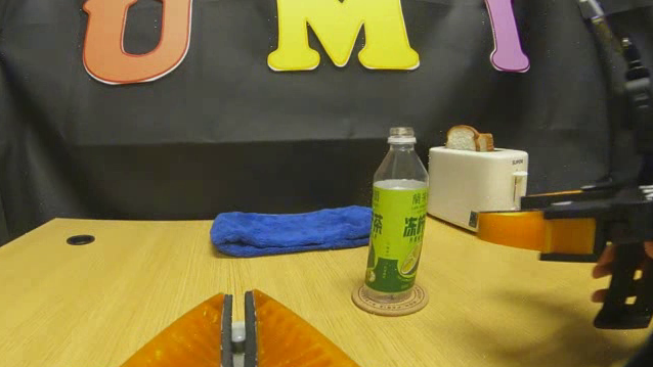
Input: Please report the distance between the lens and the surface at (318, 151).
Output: 0.66 m
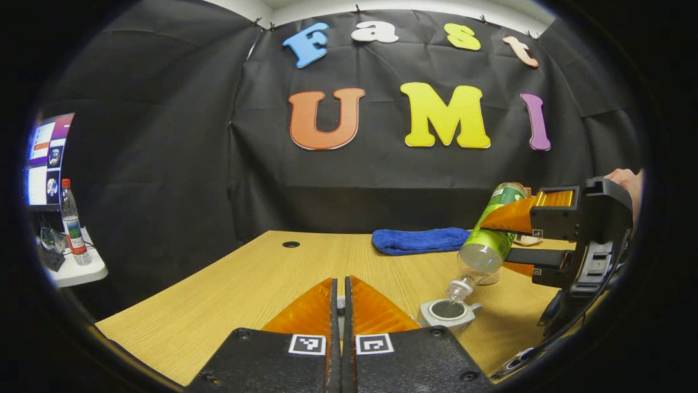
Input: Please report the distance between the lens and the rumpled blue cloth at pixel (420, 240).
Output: 0.55 m
